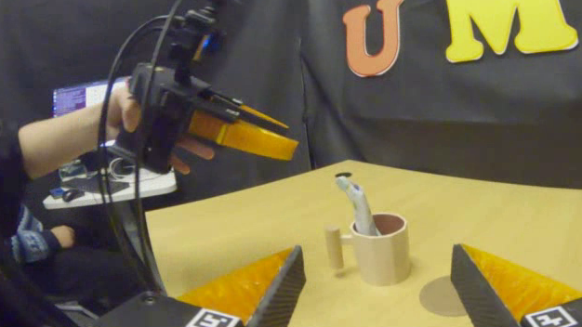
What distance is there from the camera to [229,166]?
55.46 inches

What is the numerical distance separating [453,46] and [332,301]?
0.69 metres

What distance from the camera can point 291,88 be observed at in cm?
134.6

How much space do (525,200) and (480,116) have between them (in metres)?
0.26

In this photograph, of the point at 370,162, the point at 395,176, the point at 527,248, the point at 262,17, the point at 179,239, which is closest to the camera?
the point at 527,248

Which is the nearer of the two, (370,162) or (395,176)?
(395,176)

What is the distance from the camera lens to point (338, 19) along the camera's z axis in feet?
3.54

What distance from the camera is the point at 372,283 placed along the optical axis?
0.39 m

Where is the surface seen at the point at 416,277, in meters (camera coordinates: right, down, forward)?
(0.168, 0.197, 0.383)

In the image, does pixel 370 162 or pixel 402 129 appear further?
pixel 370 162

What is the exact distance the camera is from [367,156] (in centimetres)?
106.6

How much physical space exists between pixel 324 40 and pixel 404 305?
1145 mm

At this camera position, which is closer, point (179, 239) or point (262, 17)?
point (179, 239)

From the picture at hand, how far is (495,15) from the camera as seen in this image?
1.544ft

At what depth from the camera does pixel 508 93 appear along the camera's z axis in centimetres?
50.6

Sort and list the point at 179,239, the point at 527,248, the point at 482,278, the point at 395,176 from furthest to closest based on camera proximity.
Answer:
the point at 395,176 > the point at 179,239 > the point at 527,248 > the point at 482,278

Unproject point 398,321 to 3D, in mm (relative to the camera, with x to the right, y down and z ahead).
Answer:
(110, 228, 304)

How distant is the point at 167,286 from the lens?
0.46 meters

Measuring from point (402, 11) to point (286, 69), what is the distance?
68.0 centimetres

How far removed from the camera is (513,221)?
427 mm

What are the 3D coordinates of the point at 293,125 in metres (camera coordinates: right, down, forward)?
(0.009, -0.193, 1.368)

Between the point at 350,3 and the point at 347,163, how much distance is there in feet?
2.34

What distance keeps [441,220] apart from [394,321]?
30.1 cm
